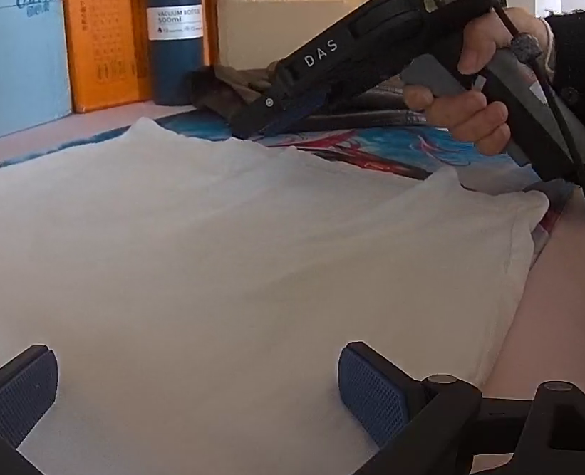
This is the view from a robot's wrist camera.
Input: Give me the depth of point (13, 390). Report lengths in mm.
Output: 107
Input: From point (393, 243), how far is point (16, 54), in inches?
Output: 18.1
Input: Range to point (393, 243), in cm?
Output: 25.4
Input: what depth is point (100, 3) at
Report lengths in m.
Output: 0.562
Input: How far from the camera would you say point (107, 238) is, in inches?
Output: 10.5
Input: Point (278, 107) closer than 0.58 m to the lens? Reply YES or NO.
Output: YES
